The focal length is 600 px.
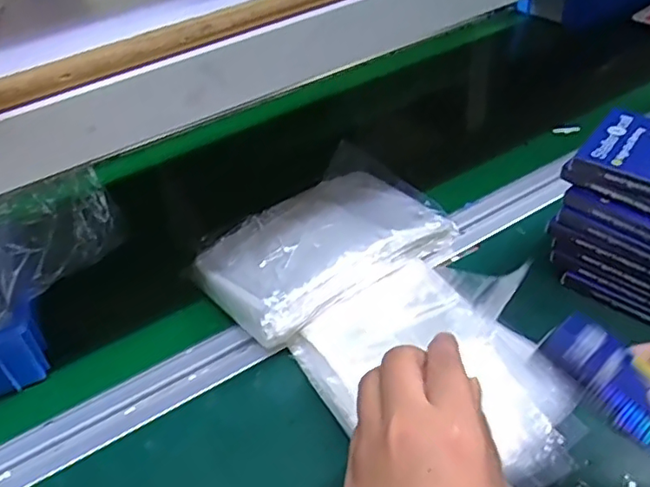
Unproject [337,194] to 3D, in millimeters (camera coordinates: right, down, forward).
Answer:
(10, -42, 522)

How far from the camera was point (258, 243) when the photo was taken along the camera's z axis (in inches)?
18.46

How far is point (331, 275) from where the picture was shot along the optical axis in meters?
0.438

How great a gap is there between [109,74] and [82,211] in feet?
0.428

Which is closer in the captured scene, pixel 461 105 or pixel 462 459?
pixel 462 459

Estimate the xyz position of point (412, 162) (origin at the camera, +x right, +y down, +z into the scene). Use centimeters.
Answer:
(17.7, -16.4, 121.7)

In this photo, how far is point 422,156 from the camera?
120.4 centimetres

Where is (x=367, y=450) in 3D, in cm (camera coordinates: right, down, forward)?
(1.8, 8.9, 26.0)

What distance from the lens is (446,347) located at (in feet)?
0.965

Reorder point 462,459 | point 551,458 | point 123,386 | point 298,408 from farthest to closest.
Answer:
point 123,386
point 298,408
point 551,458
point 462,459

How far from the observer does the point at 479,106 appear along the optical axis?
1.060 meters

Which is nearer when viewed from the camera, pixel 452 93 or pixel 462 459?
pixel 462 459

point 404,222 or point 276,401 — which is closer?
point 276,401

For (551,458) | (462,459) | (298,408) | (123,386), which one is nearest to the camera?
(462,459)

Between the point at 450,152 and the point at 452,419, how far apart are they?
100.0 centimetres

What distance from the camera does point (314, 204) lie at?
1.668ft

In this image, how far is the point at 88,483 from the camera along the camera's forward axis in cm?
37.6

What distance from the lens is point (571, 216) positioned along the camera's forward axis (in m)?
0.435

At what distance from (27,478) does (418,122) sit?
898 millimetres

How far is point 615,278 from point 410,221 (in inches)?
6.14

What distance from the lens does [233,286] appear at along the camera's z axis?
0.438 metres

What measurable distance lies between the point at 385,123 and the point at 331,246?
2.293 feet

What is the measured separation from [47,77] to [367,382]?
217 millimetres
